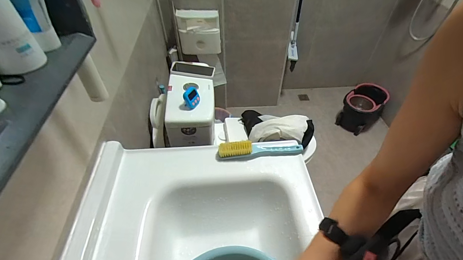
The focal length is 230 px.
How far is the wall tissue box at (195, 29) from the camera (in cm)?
138.9
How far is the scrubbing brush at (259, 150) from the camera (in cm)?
63.4
